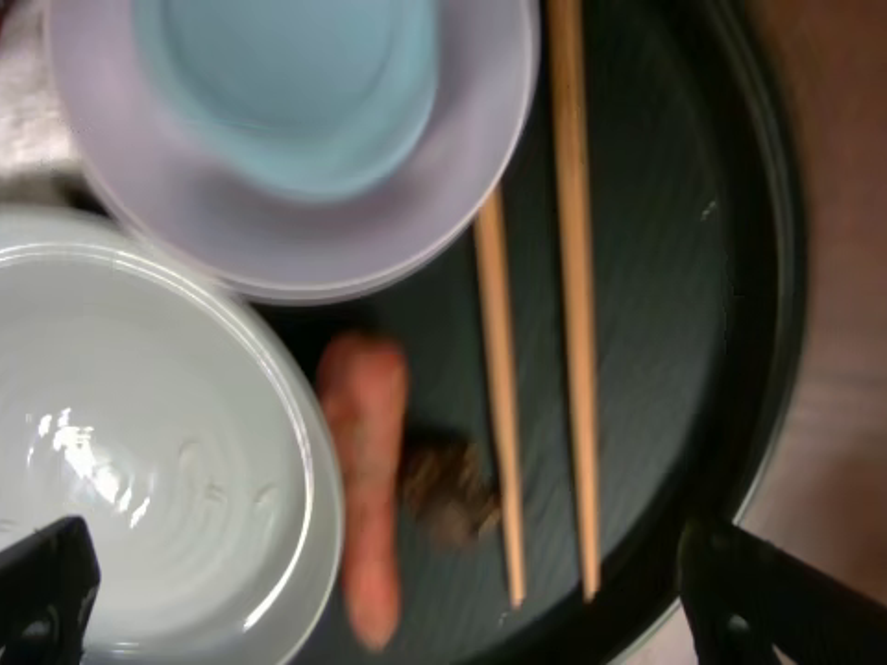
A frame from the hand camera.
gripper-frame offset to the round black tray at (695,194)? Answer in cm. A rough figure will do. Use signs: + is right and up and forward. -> (11, 2, 14)
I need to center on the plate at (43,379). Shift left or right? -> left
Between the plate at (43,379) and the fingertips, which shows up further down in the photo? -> the fingertips
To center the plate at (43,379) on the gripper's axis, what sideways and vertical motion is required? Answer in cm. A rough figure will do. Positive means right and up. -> (-12, -3)
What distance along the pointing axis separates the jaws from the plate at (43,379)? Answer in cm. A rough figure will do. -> 10
